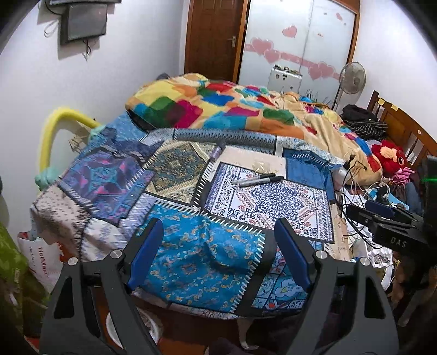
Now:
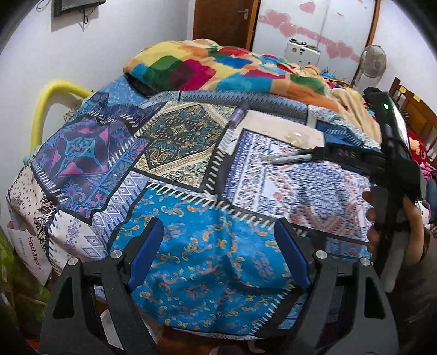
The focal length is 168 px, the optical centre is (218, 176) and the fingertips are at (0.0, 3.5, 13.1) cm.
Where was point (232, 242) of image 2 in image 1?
[210, 235]
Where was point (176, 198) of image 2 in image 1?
[175, 210]
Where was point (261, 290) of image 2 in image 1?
[232, 270]
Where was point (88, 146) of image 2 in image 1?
[111, 175]
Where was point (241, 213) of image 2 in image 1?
[215, 218]
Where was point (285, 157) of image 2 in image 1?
[249, 181]
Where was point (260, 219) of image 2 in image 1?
[228, 221]
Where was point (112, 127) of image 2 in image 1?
[127, 161]
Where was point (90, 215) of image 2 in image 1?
[118, 220]
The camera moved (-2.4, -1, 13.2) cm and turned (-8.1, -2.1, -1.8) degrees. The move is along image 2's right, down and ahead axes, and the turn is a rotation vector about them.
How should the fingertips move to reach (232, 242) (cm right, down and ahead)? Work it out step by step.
Same point in image 1: (210, 235)
Lens distortion: small
Without the rotation = (210, 235) rotated by (8.1, 2.1, 1.8) degrees = (215, 209)
Parallax in y = 209 - 242 = -33 px
Pixels from centre = 209 - 176 = 33 px
Depth = (focal length * move down - pixels from centre * move ahead) / parallax = (168 * (-1) - 33 * 13.2) / (-33) = (-168 - 435.6) / (-33) = -603.6 / (-33) = 18.3 cm
Right of the camera ~ 1.6 cm
Down from the camera ~ 7.6 cm
Offset = (right, down, depth) - fingertips = (1.6, 7.6, 18.3) - (0.0, 3.5, 13.1) = (1.6, 4.1, 5.2) cm
Between the fingers? no
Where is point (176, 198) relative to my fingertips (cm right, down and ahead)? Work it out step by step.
Same point in image 1: (175, 210)
Lens distortion: too large to triangulate
Estimated depth ~ 21.8 cm
Right of the camera ~ -5.7 cm
Down from the camera ~ 3.0 cm
Offset = (right, down, depth) - fingertips = (-5.7, 3.0, 21.8) - (0.0, 3.5, 13.1) = (-5.7, -0.5, 8.7) cm
Between the fingers? no
